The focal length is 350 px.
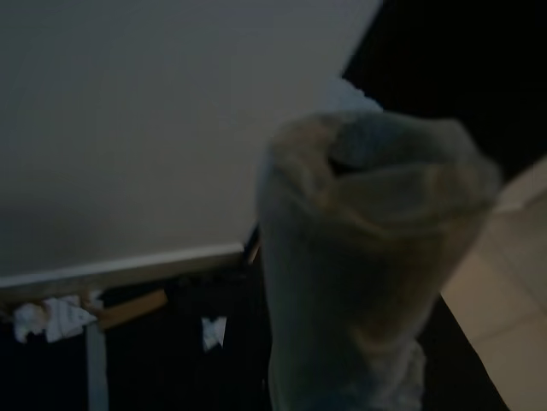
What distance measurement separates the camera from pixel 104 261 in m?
0.615

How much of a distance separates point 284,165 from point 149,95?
0.306 meters

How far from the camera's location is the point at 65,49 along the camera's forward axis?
0.939 feet

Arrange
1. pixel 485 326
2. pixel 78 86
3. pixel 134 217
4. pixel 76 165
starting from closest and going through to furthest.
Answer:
pixel 78 86 → pixel 76 165 → pixel 134 217 → pixel 485 326

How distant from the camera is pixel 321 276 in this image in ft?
0.293

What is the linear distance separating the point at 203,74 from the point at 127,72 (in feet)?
0.236

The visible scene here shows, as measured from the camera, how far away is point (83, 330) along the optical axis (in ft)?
2.038

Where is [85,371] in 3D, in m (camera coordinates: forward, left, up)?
(0.587, 0.319, -0.284)

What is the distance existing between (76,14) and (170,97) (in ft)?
0.365

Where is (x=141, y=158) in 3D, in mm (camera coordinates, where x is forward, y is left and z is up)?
(427, 162, 55)

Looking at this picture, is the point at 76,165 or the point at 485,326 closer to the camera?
the point at 76,165

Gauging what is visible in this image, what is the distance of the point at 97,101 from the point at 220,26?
0.459 feet

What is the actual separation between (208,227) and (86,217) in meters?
0.207

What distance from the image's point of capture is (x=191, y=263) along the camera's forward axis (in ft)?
2.335

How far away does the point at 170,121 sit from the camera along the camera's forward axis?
1.284 feet

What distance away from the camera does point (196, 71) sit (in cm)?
34.6

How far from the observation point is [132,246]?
60.3cm

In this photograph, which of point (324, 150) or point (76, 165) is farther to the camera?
point (76, 165)

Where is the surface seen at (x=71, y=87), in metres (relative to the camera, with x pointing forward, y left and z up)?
(0.317, 0.185, 0.106)

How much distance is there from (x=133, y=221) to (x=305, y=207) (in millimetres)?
506

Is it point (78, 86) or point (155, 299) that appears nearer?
point (78, 86)

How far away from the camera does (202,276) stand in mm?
744

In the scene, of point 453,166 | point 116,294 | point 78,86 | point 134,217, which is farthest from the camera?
point 116,294
